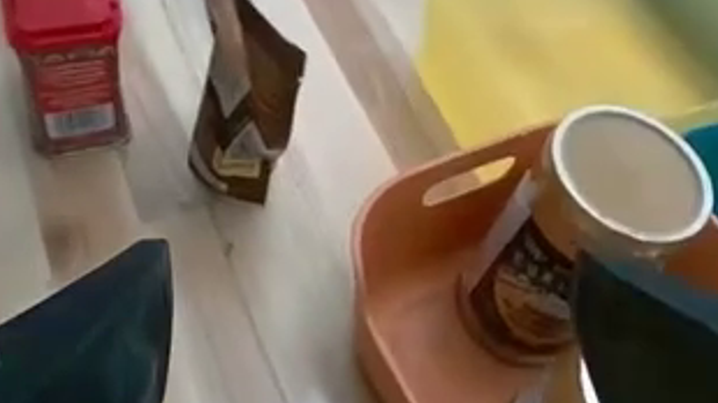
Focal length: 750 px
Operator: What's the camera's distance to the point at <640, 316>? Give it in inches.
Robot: Depth: 3.7 inches.
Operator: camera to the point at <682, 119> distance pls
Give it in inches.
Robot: Roughly 14.2 inches.
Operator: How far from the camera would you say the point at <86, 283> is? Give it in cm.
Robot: It's 8.8 centimetres away.
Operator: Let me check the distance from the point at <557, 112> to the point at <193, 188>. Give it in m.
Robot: Straight line: 0.213 metres.
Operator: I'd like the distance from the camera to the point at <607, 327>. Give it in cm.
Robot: Roughly 10.2 centimetres.
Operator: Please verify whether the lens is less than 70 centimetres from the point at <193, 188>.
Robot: Yes.
